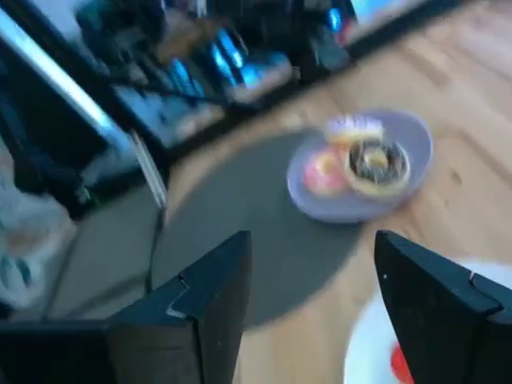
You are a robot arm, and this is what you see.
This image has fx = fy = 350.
[request] What width must the gripper clear to close on the chocolate-iced donut at (x=378, y=164)? Answer in mm.
[reply] 74 millimetres.
[request] what is distance of the chocolate-iced donut at (x=378, y=164) to the camera
Answer in mm.
[reply] 415 millimetres.
